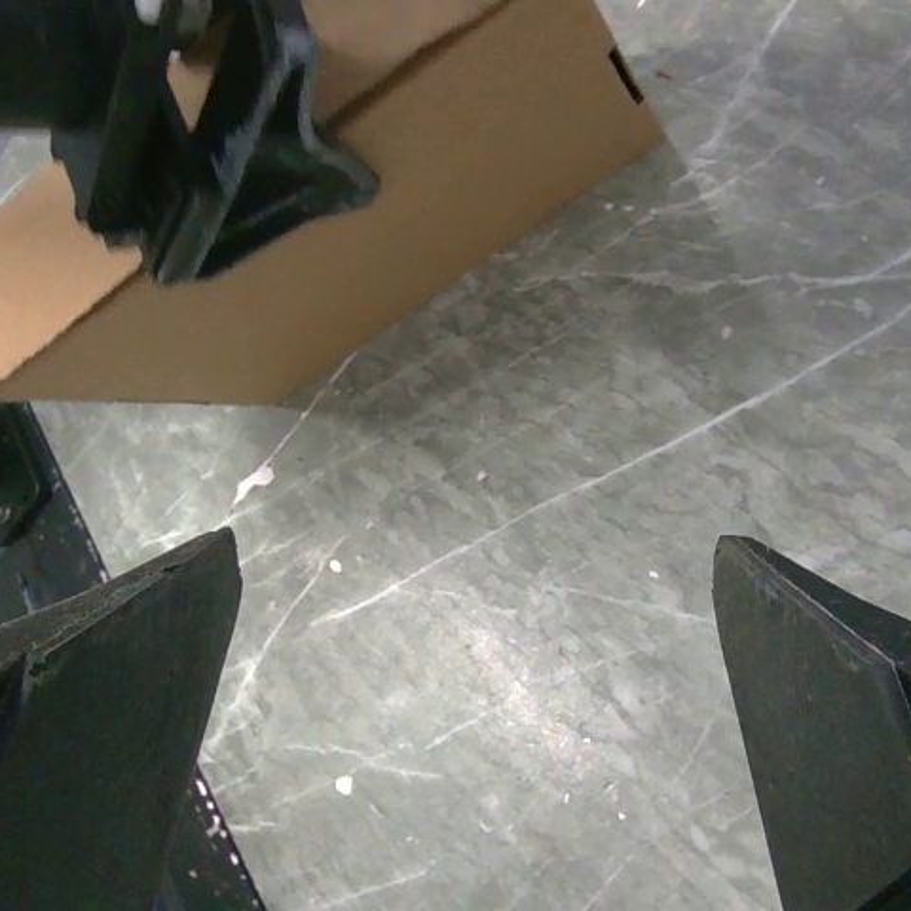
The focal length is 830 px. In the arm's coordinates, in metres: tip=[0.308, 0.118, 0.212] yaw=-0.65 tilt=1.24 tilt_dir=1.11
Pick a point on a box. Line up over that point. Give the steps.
Box: at (479, 93)
Spot straight below the gripper: (750, 643)
Offset right in the picture ≈ -0.043 m
Offset up in the picture ≈ 0.177 m
Picture right, in the arm's axes = (cos(yaw), sin(yaw)) = (cos(-0.65), sin(-0.65)) = (0.796, -0.605)
Picture up, in the arm's axes = (-sin(yaw), cos(yaw)) = (0.605, 0.796)
Move = offset right × picture right + offset up × picture up = -0.043 × (0.796, -0.605) + 0.177 × (0.605, 0.796) = (0.073, 0.167) m
New position = tip + move = (0.308, 0.118) + (0.073, 0.167) = (0.381, 0.285) m
Length of the move = √(0.073² + 0.167²) = 0.182 m
Lined up before moving (within 0.02 m)? 0.182 ≥ 0.02, so no
